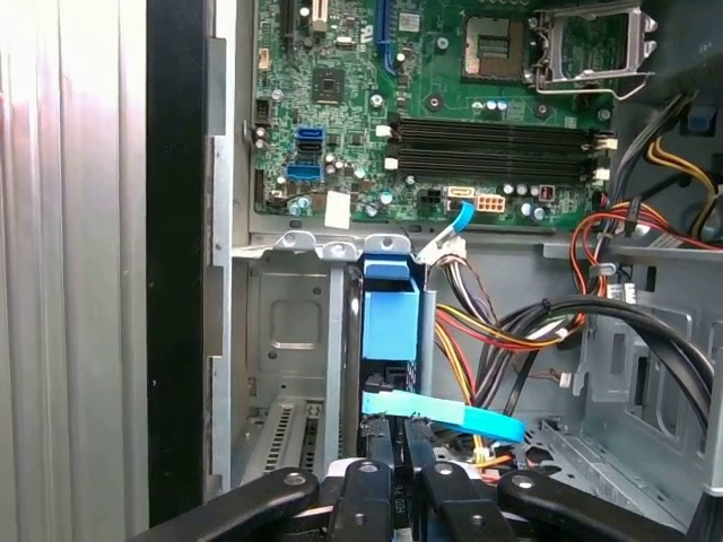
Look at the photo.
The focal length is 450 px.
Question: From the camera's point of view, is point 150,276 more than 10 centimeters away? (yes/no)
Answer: Yes.

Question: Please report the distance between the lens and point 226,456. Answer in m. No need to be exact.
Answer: Roughly 0.16 meters.

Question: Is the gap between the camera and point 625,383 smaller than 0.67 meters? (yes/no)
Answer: Yes.

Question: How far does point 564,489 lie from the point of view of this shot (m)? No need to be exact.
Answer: Roughly 0.10 meters.

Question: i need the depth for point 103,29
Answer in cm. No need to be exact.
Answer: Roughly 30 centimeters.

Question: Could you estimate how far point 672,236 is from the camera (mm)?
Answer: Roughly 281 millimeters.

